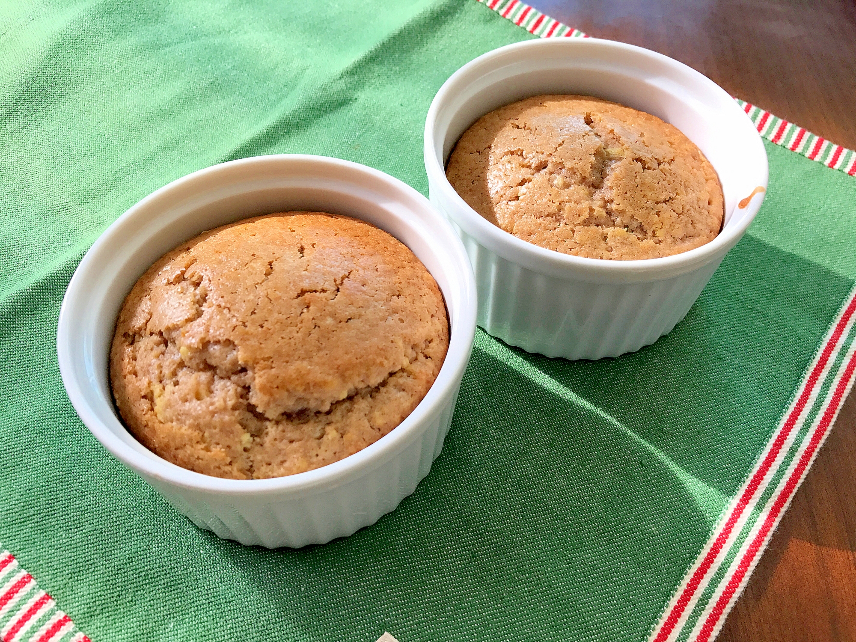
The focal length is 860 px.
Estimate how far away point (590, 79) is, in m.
0.26
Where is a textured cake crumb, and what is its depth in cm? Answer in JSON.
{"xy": [277, 346], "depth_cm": 18.7}
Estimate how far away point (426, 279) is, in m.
0.21
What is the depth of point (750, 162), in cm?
22.8
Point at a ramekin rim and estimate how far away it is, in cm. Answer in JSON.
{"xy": [310, 476], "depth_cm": 17.2}
